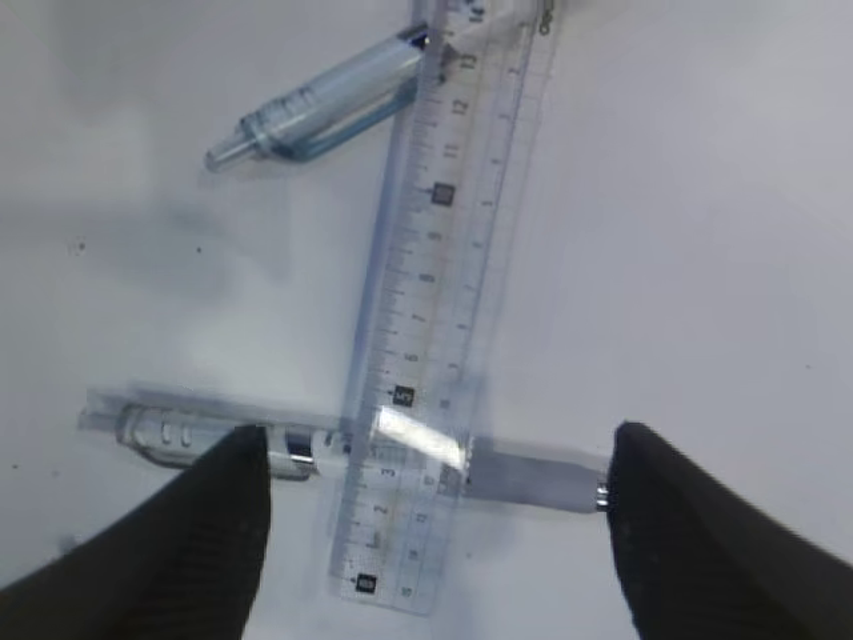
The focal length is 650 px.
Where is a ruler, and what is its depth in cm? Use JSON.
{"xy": [463, 143], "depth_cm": 15.4}
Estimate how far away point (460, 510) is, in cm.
17.6
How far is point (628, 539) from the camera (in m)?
0.109
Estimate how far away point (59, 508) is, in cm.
18.0
